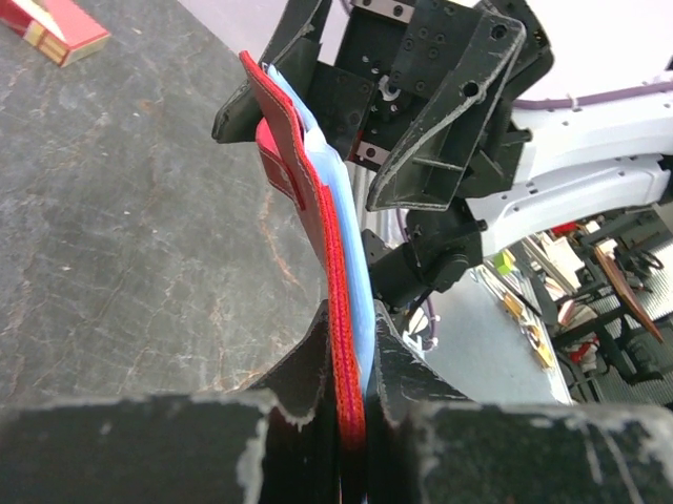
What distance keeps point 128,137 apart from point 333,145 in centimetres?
22.2

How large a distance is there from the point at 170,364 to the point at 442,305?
1.479 feet

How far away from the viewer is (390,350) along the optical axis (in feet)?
0.322

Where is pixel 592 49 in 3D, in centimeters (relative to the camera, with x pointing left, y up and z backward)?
(-37.3, 29.5, -63.9)

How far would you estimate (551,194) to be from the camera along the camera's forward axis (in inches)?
17.47

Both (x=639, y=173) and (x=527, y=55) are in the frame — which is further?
(x=639, y=173)

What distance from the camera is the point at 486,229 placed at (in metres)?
0.447

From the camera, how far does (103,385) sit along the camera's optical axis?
0.883 feet

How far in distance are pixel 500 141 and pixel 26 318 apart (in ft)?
1.108

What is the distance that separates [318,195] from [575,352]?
13.455 ft

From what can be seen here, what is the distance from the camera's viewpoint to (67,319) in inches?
10.87

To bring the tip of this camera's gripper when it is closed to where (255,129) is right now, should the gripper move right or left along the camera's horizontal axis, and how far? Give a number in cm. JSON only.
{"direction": "left", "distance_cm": 4.7}

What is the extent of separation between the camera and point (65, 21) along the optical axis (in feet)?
1.304

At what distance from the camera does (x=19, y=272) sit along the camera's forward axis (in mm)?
273

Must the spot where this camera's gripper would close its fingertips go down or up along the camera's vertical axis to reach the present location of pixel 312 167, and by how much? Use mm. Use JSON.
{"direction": "up", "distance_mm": 40}

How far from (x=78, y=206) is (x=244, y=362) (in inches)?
6.41

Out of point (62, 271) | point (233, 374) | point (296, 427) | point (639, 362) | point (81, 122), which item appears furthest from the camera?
point (639, 362)

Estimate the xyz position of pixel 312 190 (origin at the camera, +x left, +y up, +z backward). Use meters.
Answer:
(0.006, 0.015, -0.112)

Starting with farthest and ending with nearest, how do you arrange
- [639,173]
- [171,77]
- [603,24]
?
1. [603,24]
2. [171,77]
3. [639,173]

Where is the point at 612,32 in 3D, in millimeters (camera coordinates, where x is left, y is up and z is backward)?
(-393, 314, -622)

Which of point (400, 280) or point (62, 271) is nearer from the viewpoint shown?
point (62, 271)

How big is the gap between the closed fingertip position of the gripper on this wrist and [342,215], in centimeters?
5.5

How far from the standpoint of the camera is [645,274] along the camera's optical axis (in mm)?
4276

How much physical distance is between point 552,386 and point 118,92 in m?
0.821

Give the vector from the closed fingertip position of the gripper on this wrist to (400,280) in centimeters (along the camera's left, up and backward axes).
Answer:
(-6.6, -1.3, -35.9)

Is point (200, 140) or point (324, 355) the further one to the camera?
point (200, 140)

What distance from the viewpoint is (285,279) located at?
1.455ft
